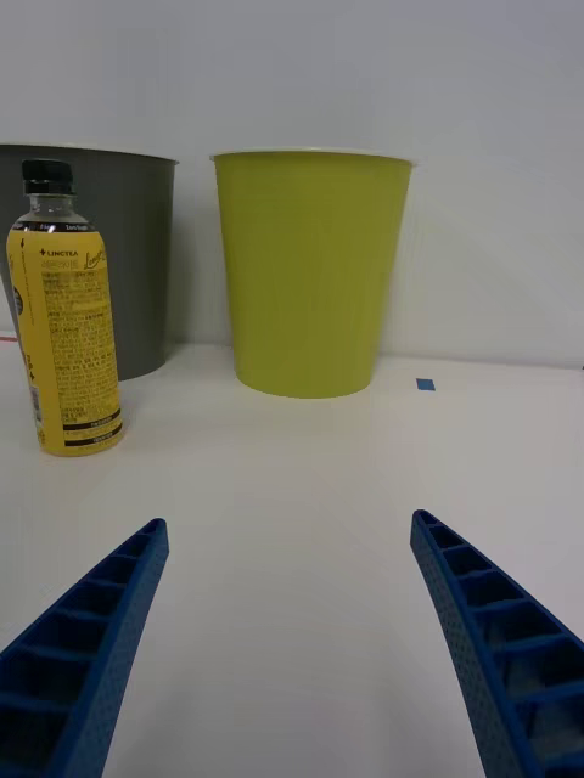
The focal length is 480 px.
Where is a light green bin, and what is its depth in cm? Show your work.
Pixel: (309, 260)
Opposite edges: (313, 151), (313, 396)
Size in the image = 396 − 151 = 245 px
True size ≈ 22.6 cm
Distance from the camera = focal length × true size ÷ size in the image = 480 × 22.6 ÷ 245 = 44.3 cm
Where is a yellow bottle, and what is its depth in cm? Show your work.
Pixel: (60, 274)
Opposite edges: (43, 160), (85, 454)
Size in the image = √((85 − 43)² + (454 − 160)²) = 297 px
True size ≈ 20.3 cm
Distance from the camera = focal length × true size ÷ size in the image = 480 × 20.3 ÷ 297 = 32.8 cm
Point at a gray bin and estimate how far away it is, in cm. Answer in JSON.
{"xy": [133, 207], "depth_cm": 45.6}
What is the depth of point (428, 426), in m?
0.437
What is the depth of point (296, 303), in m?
0.450
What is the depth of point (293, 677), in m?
0.198
